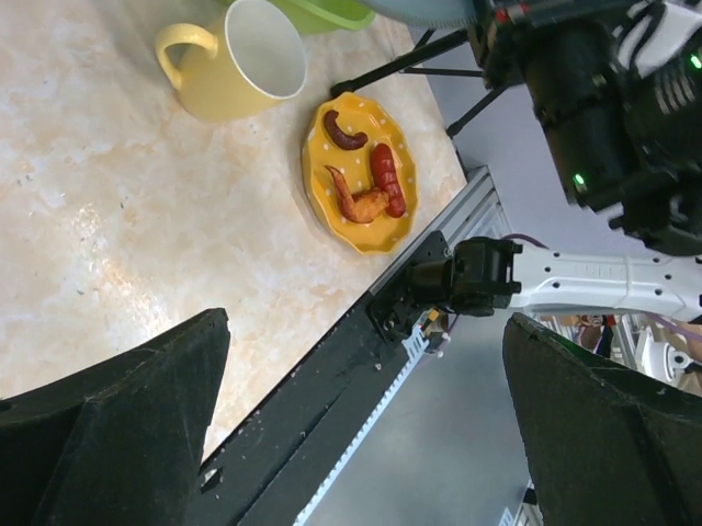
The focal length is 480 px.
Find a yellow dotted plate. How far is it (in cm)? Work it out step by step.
Position in the image: (374, 238)
Endpoints: (352, 94), (365, 253)
Apparent size = sqrt((365 - 352)**2 + (253 - 94)**2) = 160 px
True size ~ 19.3 cm
Distance from the camera = focal length * true size / apparent size = 480 * 19.3 / 160 = 57.9 cm
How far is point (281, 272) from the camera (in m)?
0.49
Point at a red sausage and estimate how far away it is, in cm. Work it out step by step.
Position in the image: (381, 159)
Endpoints: (377, 144), (396, 217)
Apparent size = sqrt((396 - 377)**2 + (217 - 144)**2) = 75 px
True size ~ 9.4 cm
Distance from the camera = focal length * true size / apparent size = 480 * 9.4 / 75 = 60.2 cm
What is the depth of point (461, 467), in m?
0.69
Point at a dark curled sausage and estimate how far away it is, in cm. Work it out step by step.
Position in the image: (348, 141)
Endpoints: (323, 118), (361, 147)
Apparent size = sqrt((361 - 323)**2 + (147 - 118)**2) = 48 px
True size ~ 5.5 cm
Distance from the camera = focal length * true size / apparent size = 480 * 5.5 / 48 = 55.0 cm
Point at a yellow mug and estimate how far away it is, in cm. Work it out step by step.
Position in the image: (251, 32)
Endpoints: (172, 84), (299, 36)
Apparent size = sqrt((299 - 172)**2 + (84 - 36)**2) = 136 px
True size ~ 11.4 cm
Distance from the camera = focal length * true size / apparent size = 480 * 11.4 / 136 = 40.2 cm
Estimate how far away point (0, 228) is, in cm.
32.0
